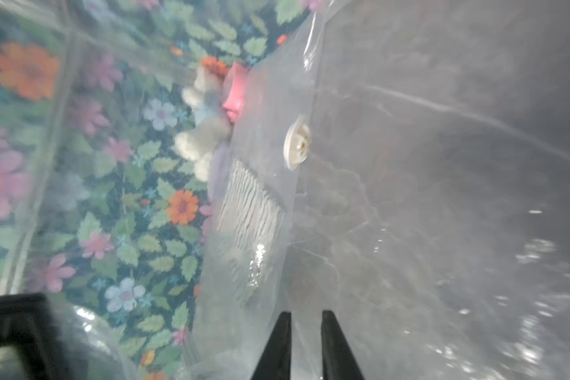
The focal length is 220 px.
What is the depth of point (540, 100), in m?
0.147
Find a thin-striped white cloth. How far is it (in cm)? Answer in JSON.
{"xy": [253, 214], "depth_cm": 45.2}
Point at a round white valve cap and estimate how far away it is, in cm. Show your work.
Pixel: (296, 142)
Opposite edges: (292, 169), (303, 115)
Size in the image = √((303 - 292)² + (169 - 115)²) = 55 px
Actual size ≈ 8.5 cm
Depth = focal length × actual size / size in the image = 220 × 8.5 / 55 = 34.0 cm
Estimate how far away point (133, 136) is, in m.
0.656
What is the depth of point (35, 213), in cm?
53.3
